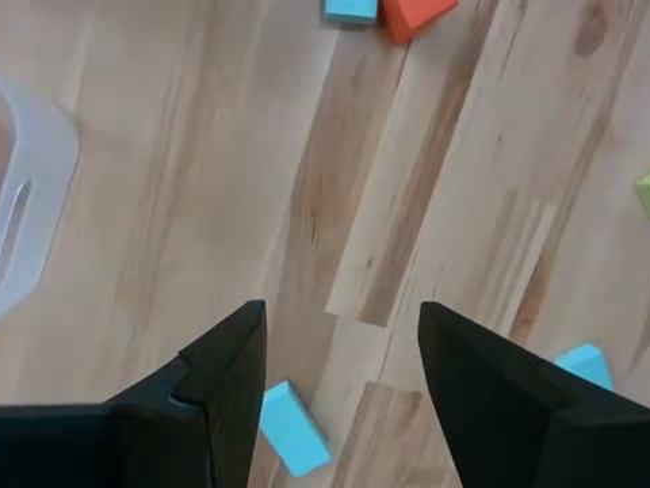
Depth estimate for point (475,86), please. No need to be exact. 28 centimeters
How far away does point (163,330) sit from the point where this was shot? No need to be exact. 28 centimeters
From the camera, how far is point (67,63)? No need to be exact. 25 centimeters
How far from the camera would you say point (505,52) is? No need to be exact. 28 centimeters
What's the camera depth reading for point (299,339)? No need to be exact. 29 centimeters
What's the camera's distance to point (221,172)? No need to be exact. 27 centimeters
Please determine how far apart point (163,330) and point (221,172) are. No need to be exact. 11 centimeters
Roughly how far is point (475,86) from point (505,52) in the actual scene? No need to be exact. 3 centimeters
